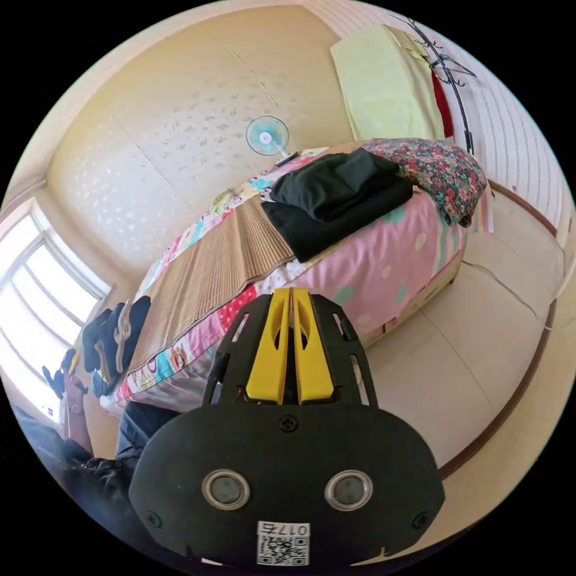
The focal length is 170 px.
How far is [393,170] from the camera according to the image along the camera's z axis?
308 millimetres

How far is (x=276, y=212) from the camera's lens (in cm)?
52.5

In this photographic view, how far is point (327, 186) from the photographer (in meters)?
0.35

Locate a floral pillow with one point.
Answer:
(444, 168)

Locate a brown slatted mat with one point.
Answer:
(222, 264)
